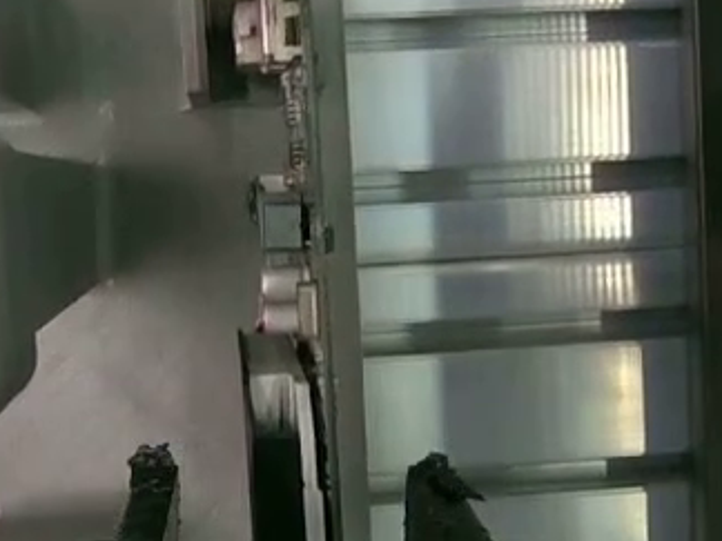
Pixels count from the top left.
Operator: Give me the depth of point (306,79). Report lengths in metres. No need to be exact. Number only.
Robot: 0.14
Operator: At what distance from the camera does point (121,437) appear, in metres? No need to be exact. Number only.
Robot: 0.22
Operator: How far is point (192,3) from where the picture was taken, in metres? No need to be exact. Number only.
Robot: 0.18
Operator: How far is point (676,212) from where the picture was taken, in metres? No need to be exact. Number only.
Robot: 0.24
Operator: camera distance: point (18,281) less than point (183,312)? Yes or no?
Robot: yes
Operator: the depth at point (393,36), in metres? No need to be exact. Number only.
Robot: 0.23
